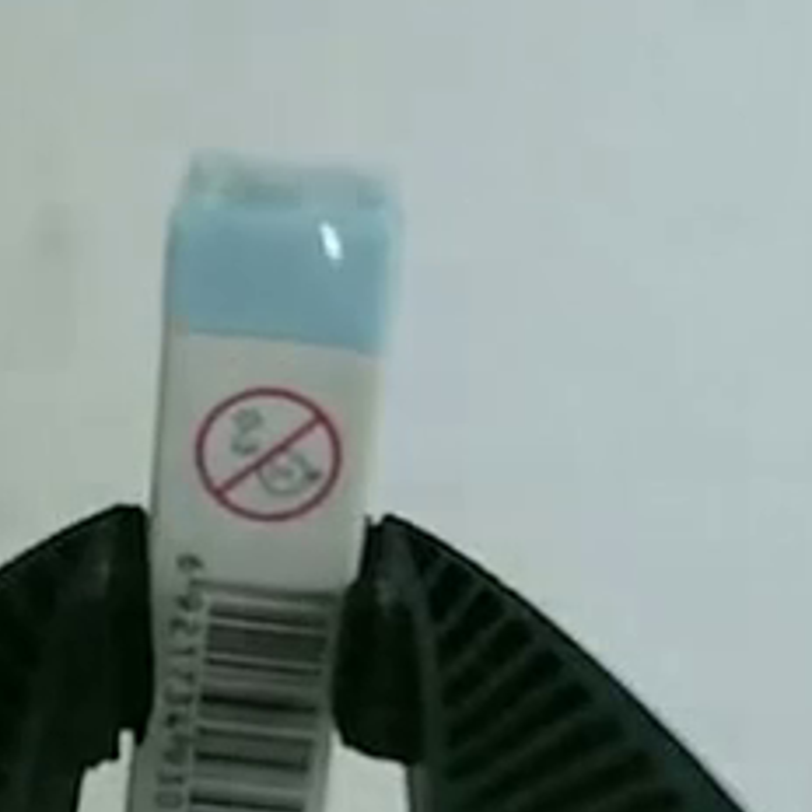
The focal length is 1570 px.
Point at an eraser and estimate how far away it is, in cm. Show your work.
Pixel: (271, 393)
Edge pixels: (147, 539), (360, 556)
Apparent span = √((360 − 147)² + (556 − 539)²) = 214 px
Actual span ≈ 1.8 cm
Distance from the camera = focal length × actual span / apparent span = 1570 × 1.8 / 214 = 13.2 cm
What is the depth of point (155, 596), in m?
0.135
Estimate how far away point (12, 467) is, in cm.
30.2
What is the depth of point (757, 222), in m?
0.366
